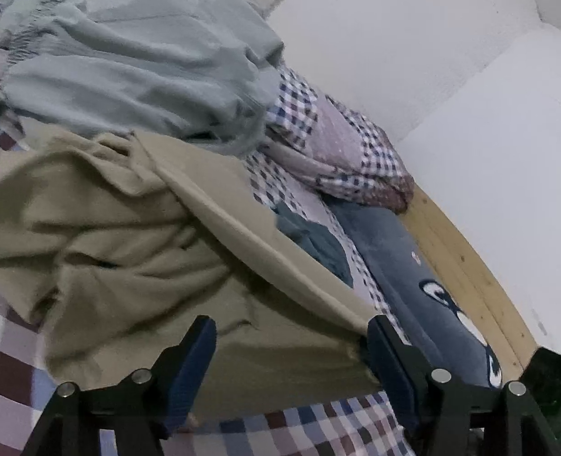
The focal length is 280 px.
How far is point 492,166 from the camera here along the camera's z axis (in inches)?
42.82

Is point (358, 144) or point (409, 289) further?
point (358, 144)

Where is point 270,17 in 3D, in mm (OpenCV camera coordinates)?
(-48, -886, 928)

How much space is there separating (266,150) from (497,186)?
3.619 ft

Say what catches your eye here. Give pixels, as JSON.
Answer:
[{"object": "white wall", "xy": [545, 160]}, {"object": "beige garment", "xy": [123, 247]}]

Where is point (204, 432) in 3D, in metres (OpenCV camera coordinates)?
(-0.052, 0.133, 0.143)

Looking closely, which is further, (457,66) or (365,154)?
(457,66)

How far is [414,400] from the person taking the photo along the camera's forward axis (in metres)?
0.060

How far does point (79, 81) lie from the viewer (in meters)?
0.194

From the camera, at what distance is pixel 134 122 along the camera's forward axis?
0.238 m

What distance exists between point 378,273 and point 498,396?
0.900 meters

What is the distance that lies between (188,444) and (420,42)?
170.7 cm

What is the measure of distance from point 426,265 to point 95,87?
1.115 metres

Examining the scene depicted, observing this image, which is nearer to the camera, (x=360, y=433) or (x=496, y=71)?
(x=360, y=433)

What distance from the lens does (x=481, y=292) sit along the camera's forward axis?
2.920 feet

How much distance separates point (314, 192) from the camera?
1.075 meters

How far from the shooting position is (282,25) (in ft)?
3.165

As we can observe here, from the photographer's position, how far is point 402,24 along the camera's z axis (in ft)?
3.400
